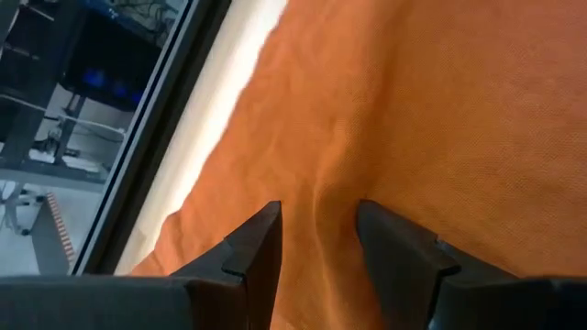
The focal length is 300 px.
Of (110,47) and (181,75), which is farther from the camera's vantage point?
(110,47)

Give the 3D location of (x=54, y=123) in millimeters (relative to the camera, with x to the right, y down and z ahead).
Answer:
(-1729, -317, 2102)

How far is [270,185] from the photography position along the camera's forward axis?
13.1cm

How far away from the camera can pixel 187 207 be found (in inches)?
6.27

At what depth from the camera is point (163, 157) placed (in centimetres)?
18.7

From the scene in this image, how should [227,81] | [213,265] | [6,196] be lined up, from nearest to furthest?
[213,265] < [227,81] < [6,196]

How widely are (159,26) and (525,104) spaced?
2433 mm

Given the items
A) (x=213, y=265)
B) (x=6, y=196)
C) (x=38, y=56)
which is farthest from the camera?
(x=6, y=196)

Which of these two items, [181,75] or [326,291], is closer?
[326,291]

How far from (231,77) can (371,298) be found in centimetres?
12.7

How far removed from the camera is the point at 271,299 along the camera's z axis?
0.085 m

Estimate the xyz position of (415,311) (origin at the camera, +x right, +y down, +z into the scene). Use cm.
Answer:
(2.9, 3.5, 7.1)

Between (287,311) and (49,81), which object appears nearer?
(287,311)

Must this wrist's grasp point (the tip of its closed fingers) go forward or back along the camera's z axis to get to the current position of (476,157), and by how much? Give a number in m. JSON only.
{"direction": "back", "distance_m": 0.021}

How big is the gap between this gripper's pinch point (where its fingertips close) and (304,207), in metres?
0.011

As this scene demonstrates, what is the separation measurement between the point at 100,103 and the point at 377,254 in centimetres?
221.7

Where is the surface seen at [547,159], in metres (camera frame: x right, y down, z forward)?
(0.067, -0.002, 0.079)

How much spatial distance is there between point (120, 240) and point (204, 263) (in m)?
0.166

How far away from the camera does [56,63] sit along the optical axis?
173.6 cm

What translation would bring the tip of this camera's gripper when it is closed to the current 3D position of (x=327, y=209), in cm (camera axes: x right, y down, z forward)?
(0.2, -0.4, 0.1)

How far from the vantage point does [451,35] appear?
10.0cm

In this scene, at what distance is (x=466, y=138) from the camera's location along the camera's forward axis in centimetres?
9.2

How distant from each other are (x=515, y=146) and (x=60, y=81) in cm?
218.9

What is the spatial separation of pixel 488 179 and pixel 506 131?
0.59 inches

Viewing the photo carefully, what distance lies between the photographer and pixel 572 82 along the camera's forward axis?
0.079m

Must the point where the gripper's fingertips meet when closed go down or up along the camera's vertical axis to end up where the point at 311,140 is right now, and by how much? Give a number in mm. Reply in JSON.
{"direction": "up", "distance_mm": 30}

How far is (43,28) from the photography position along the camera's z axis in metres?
1.653
